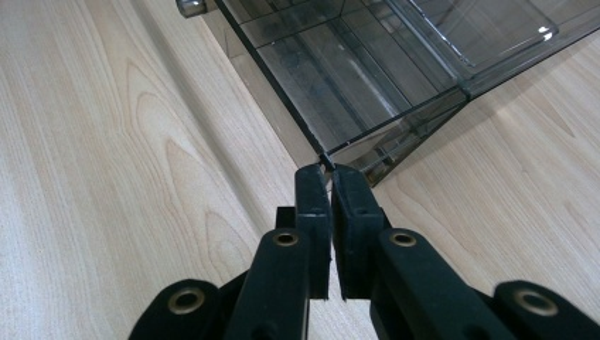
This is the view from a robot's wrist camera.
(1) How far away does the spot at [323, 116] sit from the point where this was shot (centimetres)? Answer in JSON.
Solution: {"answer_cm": 21.5}
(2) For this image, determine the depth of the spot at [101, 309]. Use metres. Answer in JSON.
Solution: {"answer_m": 0.162}
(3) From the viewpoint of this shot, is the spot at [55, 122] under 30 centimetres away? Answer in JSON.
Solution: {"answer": true}
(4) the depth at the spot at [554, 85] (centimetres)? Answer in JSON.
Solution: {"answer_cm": 26.7}
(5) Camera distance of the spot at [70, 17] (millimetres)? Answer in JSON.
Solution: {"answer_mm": 230}
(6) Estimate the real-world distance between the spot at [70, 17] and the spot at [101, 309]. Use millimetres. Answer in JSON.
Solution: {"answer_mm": 211}
